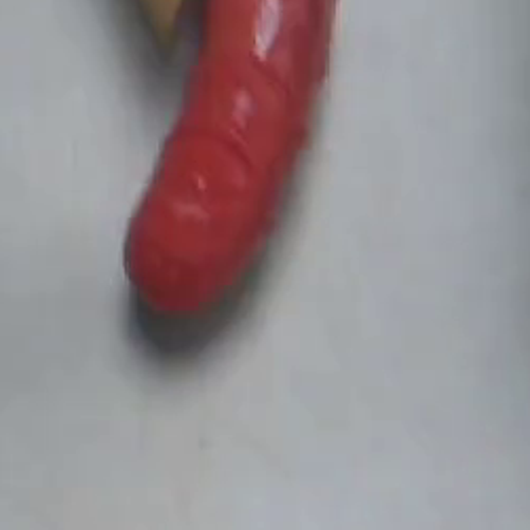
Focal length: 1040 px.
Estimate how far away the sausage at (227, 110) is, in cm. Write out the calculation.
Physical span ≈ 2.7 cm
Endpoints: (183, 97), (309, 134)
Apparent span = √((309 − 183)² + (134 − 97)²) = 131 px
Distance from the camera = focal length × physical span / apparent span = 1040 × 2.7 / 131 = 21.4 cm
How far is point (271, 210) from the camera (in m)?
0.216
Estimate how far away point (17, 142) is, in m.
0.232
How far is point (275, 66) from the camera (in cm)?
20.8
